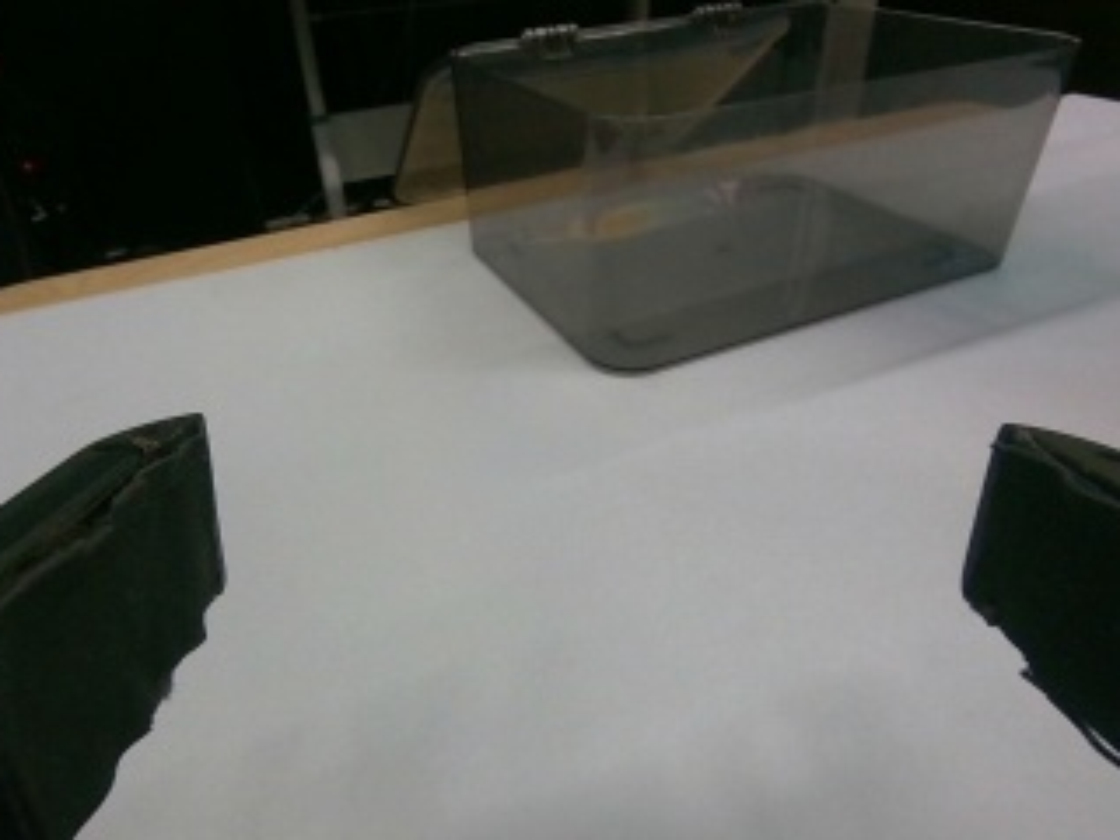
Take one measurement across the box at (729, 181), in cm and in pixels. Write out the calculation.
True size ≈ 25.8 cm
Edge pixels: (472, 214), (1045, 142)
Size in the image = √((1045 - 472)² + (214 - 142)²) = 578 px
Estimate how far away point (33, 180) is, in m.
1.57
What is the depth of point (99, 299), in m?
0.39
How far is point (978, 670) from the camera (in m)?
0.19
